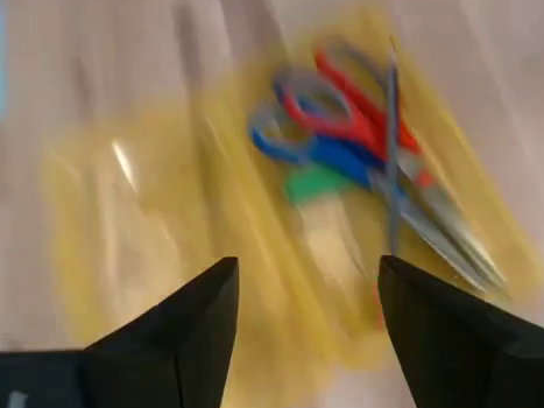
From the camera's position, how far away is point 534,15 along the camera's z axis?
0.869 feet

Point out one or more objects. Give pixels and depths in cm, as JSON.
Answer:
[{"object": "thin dark stick", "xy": [393, 149], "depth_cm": 25.3}]

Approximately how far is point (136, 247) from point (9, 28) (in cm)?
27.9

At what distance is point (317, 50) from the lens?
0.971 feet

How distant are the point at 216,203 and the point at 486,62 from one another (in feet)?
0.724

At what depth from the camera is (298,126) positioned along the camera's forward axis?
0.269 metres

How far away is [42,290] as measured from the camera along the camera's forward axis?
302 millimetres

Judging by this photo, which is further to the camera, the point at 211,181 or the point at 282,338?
the point at 211,181

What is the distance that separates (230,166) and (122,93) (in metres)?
0.126

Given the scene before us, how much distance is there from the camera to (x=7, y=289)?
309 mm

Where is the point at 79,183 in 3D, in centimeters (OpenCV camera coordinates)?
(-16.2, -1.7, 31.7)

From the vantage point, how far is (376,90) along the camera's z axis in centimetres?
27.1

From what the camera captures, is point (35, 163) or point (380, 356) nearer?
point (380, 356)

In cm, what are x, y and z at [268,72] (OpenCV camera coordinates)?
(-0.3, -10.5, 30.1)

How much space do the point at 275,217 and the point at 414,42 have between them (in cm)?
16.8

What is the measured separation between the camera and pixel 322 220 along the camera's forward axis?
0.867 ft

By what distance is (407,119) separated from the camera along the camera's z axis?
26.7 centimetres

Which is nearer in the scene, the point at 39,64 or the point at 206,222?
the point at 206,222
